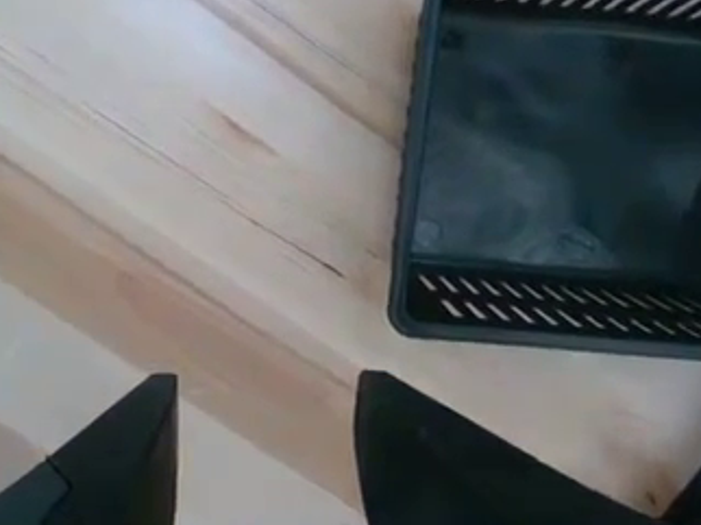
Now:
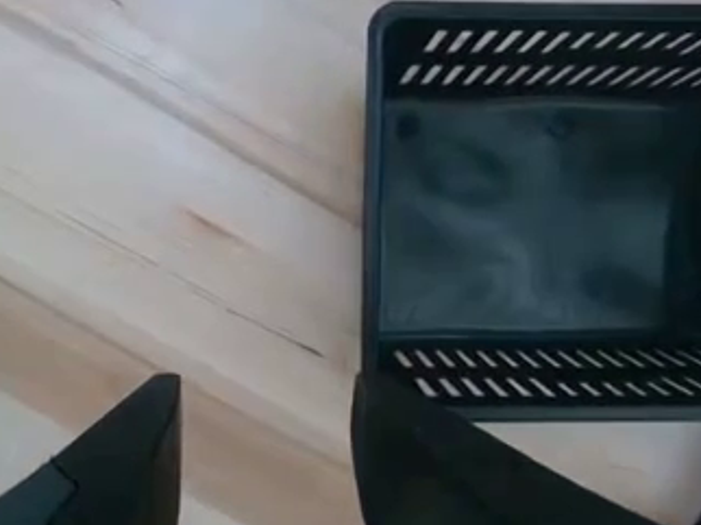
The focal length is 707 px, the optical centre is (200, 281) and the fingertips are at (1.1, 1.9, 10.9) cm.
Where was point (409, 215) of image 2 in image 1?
[450, 137]
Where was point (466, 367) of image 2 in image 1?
[491, 295]
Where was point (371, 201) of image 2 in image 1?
[416, 119]
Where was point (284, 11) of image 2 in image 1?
out of view
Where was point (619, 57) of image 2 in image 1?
out of view
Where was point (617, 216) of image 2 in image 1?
[656, 157]
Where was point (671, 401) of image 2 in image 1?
[695, 342]
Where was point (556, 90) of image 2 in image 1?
[612, 17]
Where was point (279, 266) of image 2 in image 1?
[307, 179]
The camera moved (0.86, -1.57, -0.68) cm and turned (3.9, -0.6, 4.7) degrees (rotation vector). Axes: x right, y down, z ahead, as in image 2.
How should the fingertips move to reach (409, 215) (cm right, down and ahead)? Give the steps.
In image 1: (450, 137)
Lens distortion: small
With the camera's turn undone = (450, 137) rotated by (-3.9, 0.6, -4.7) degrees = (445, 166)
Parallax in y = 166 - 215 = -49 px
Pixels from centre = 166 - 281 = -115 px
Depth = (focal length × move down - pixels from centre × move ahead) / parallax = (707 × (-1.57) - (-115) × (-0.68)) / (-49) = (-1109.99 - 78.2) / (-49) = -1188.19 / (-49) = 24.2 cm
Right of the camera = (x - centre x) × depth / focal length = (409 - 200) × 24.2 / 707 = 7.2 cm
Down from the camera = (y - centre y) × depth / focal length = (215 - 281) × 24.2 / 707 = -2.3 cm
From the fingertips = (right, down, depth) - fingertips = (7.2, -2.3, 24.2) - (1.1, 1.9, 10.9) = (6.1, -4.2, 13.3) cm
Between the fingers? no
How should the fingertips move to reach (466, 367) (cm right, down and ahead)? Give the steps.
In image 1: (491, 295)
Lens distortion: small
With the camera's turn undone = (491, 295) rotated by (-3.9, 0.6, -4.7) degrees = (503, 319)
Parallax in y = 319 - 367 = -48 px
Pixels from centre = 319 - 281 = 38 px
Depth = (focal length × move down - pixels from centre × move ahead) / parallax = (707 × (-1.57) - 38 × (-0.68)) / (-48) = (-1109.99 - (-25.84)) / (-48) = -1084.15 / (-48) = 22.6 cm
Right of the camera = (x - centre x) × depth / focal length = (466 - 200) × 22.6 / 707 = 8.5 cm
Down from the camera = (y - centre y) × depth / focal length = (367 - 281) × 22.6 / 707 = 2.7 cm
From the fingertips = (right, down, depth) - fingertips = (8.5, 2.7, 22.6) - (1.1, 1.9, 10.9) = (7.4, 0.8, 11.7) cm
Between the fingers? no
